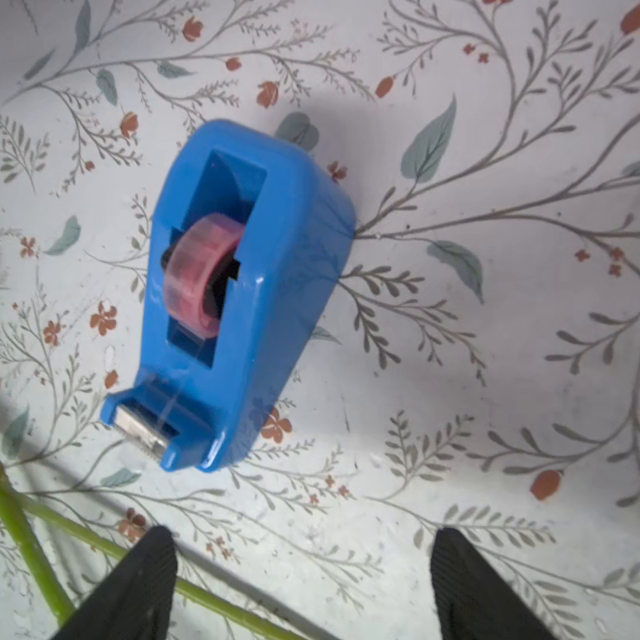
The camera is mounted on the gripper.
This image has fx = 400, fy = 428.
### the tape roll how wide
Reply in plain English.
About 19 mm across.

